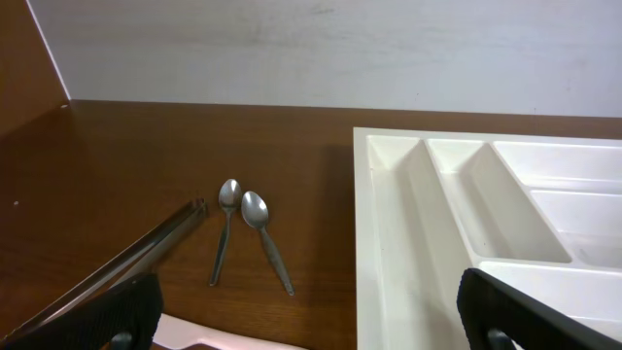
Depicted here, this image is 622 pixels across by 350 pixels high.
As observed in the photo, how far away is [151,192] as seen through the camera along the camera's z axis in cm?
40.1

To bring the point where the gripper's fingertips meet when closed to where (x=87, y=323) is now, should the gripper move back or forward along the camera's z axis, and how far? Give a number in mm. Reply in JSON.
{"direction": "back", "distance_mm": 30}

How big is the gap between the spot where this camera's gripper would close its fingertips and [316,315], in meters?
0.187

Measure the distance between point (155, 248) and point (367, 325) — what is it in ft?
0.743

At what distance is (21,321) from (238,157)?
287 mm

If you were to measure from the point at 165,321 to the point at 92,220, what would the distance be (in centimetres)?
18.3

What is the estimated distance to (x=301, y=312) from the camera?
0.266m

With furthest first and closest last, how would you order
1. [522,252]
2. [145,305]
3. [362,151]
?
[362,151] > [522,252] > [145,305]

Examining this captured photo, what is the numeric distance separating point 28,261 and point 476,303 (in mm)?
401

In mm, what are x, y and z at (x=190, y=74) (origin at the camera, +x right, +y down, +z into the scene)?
(-237, -198, 615)

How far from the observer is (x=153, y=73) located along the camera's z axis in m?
0.621

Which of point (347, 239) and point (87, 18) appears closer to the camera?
point (347, 239)

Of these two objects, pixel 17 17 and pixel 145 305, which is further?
pixel 17 17

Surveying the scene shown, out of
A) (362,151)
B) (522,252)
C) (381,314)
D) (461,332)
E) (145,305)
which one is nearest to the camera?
(145,305)

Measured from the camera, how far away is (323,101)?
62.0 centimetres

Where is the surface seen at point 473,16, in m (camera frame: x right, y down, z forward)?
(0.268, -0.265, 0.519)

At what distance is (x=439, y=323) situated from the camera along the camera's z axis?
0.260 m

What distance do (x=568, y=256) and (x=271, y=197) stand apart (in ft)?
0.972

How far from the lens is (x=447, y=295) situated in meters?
0.277

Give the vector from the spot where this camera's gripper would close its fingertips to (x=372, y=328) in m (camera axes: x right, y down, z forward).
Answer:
(0.040, 0.064, 0.107)

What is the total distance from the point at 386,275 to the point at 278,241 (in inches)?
4.48

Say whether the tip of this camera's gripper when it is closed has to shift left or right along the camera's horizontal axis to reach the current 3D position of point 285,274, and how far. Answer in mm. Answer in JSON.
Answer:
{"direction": "left", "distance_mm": 24}

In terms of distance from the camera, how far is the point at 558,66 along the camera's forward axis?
0.548m

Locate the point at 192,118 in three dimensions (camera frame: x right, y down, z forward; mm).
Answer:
(-222, -107, 585)

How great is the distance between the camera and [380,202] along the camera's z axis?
39.0 cm

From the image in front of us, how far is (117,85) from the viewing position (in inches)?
25.20

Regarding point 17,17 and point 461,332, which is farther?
point 17,17
